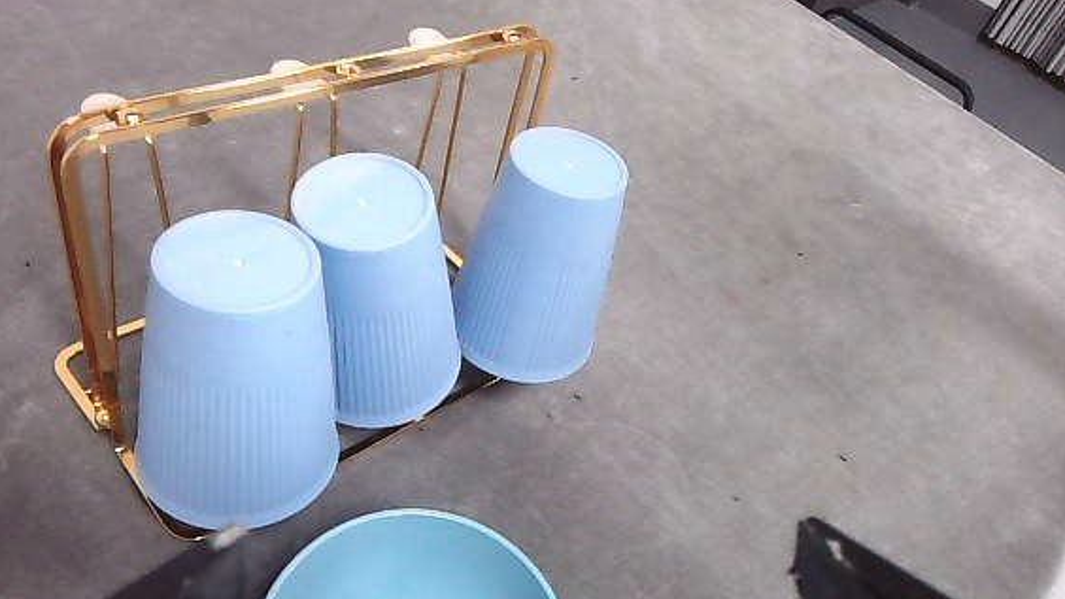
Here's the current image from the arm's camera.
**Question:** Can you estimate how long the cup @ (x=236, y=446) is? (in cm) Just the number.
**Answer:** 12.4

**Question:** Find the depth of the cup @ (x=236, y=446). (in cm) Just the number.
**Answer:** 32.1

